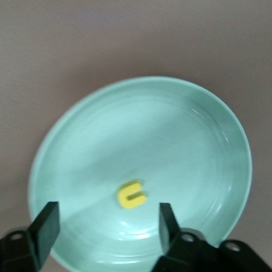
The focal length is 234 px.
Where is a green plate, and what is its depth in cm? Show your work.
Position in the image: (197, 134)
Edge pixels: (30, 215), (245, 135)
Size in pixels = sqrt((245 - 30)^2 + (215 - 135)^2) = 229 px
Actual size ≈ 19.4 cm
Depth = focal length * actual size / size in pixels = 234 * 19.4 / 229 = 19.8 cm
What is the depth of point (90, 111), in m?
0.188
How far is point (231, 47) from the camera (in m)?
0.212
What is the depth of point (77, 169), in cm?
20.5
